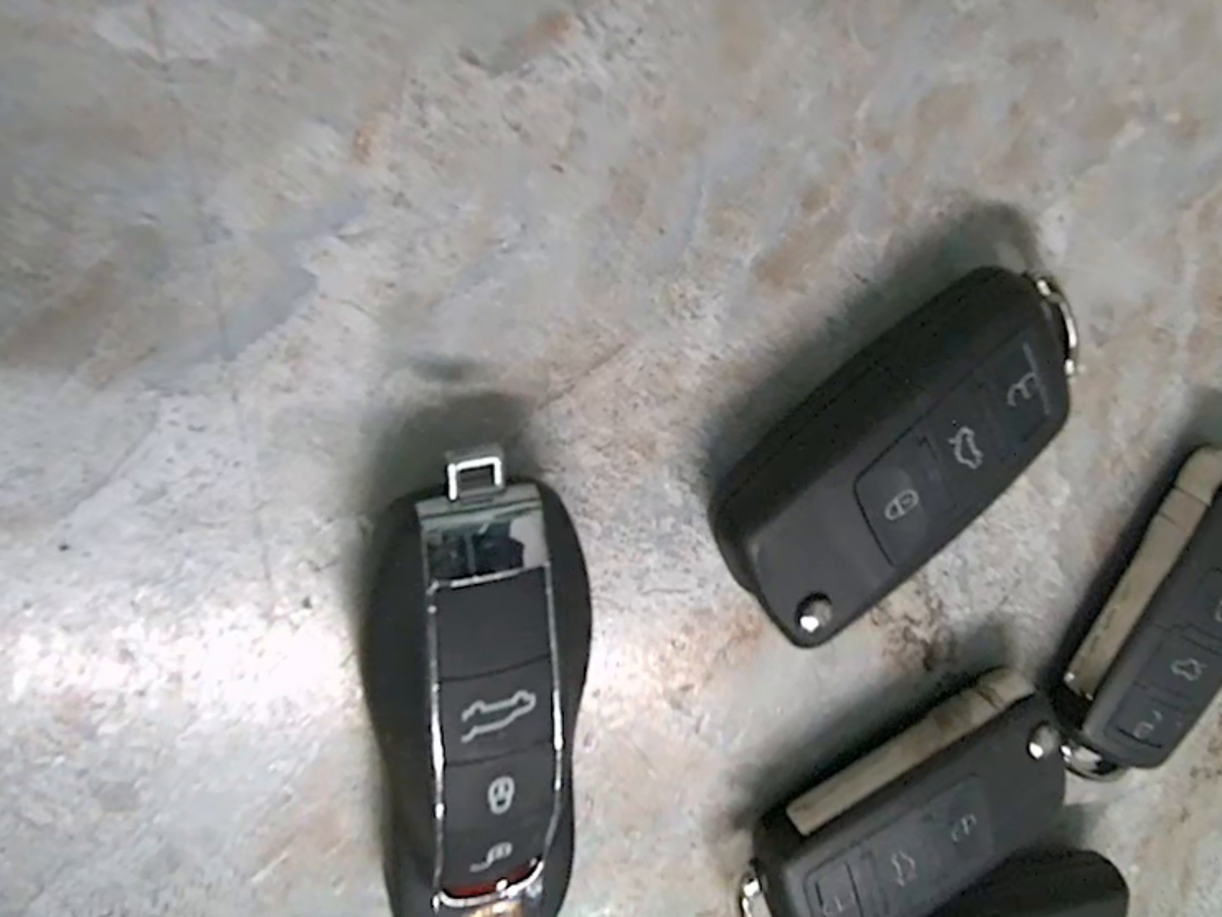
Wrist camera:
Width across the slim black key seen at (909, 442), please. 3.3 centimetres
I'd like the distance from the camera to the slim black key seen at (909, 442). 16.8 centimetres
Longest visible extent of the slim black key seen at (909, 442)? 6.6 centimetres
